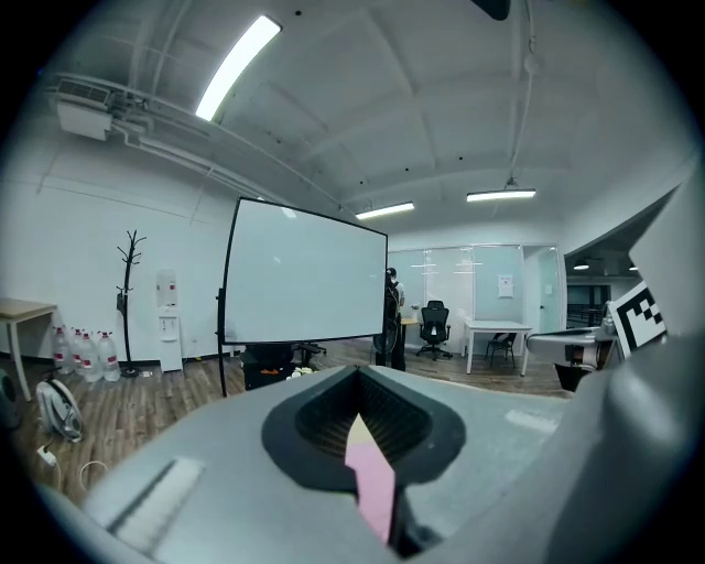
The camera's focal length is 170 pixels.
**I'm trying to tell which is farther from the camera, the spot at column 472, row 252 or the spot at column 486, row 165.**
the spot at column 472, row 252

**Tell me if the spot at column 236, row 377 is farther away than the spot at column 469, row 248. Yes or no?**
no

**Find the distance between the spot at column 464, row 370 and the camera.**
2.23 m

